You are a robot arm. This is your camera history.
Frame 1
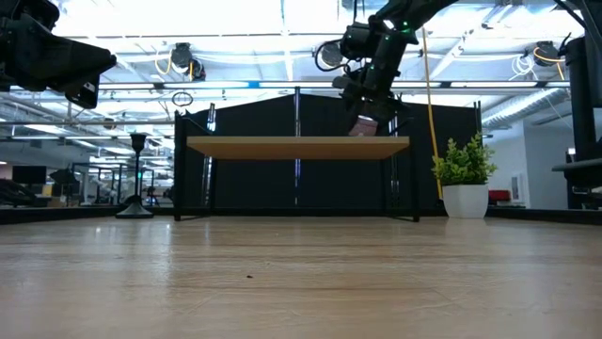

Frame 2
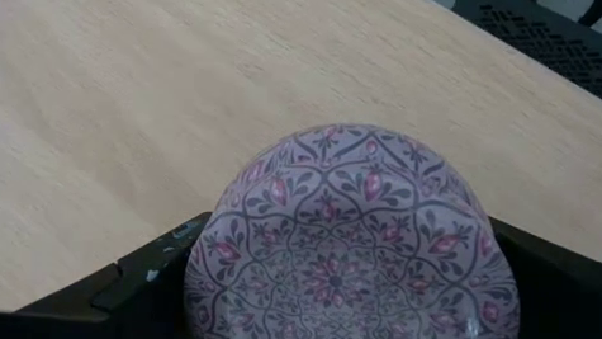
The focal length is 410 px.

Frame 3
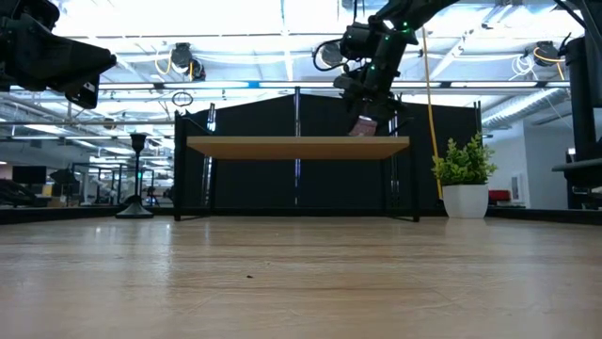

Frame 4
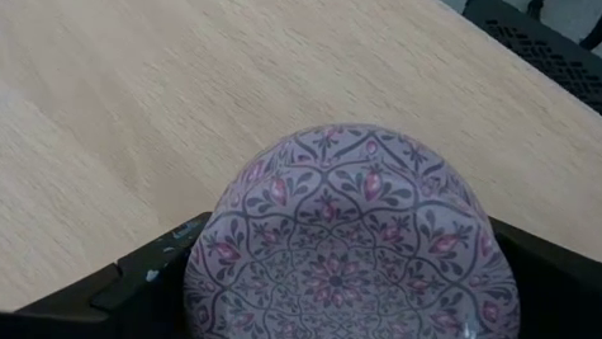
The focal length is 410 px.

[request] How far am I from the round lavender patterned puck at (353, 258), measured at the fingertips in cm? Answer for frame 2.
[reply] 3.7 centimeters
